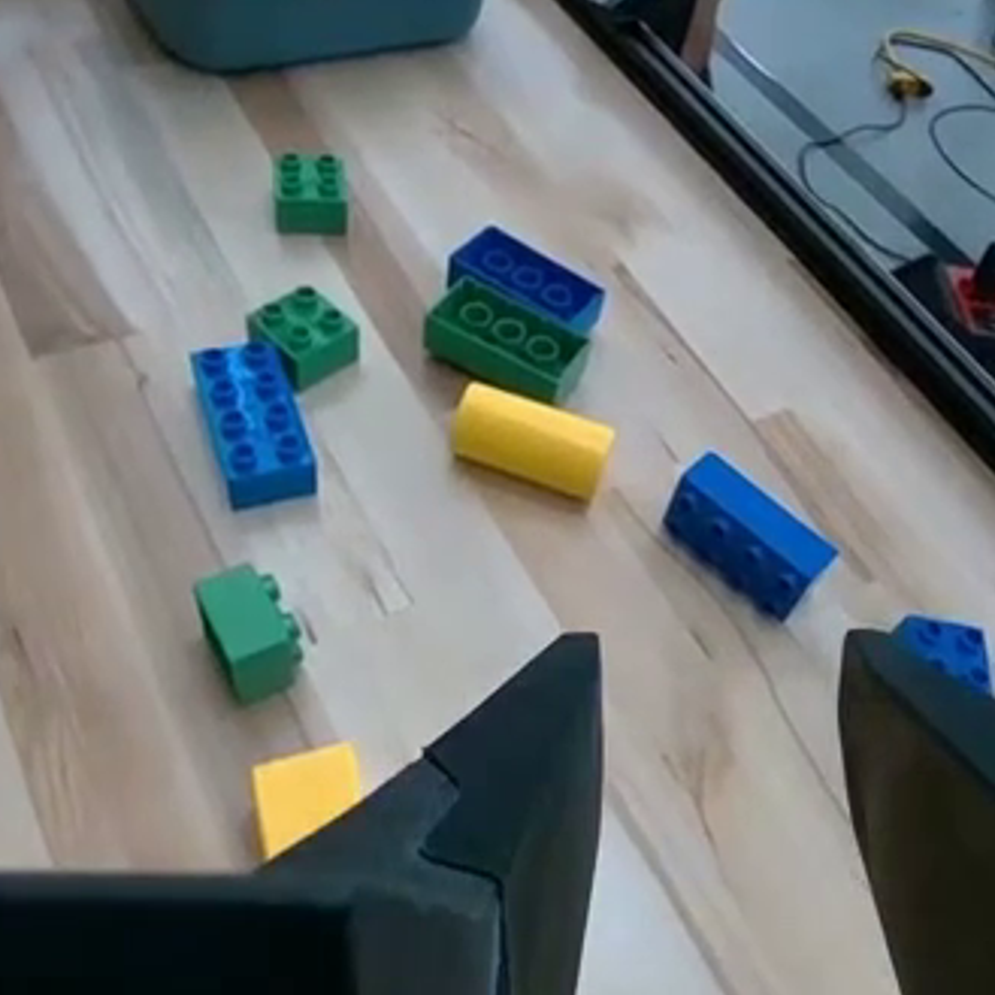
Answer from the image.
(1) Quick one: the blue block at pixel (x=724, y=521) narrower than 8 centimetres? Answer in JSON.
Solution: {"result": true}
(2) Does the blue block at pixel (x=724, y=521) appear to the left or to the right of the long blue brick at pixel (x=497, y=261) in the frame? Answer in JSON.
Solution: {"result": "right"}
(3) Toward the long blue brick at pixel (x=497, y=261) in the image: is the blue block at pixel (x=724, y=521) moved up or down? Answer in JSON.
Solution: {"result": "up"}
(4) Which direction, right or left, gets the yellow block at pixel (x=536, y=443) over to the blue block at pixel (x=724, y=521)? Answer in JSON.
Solution: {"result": "right"}
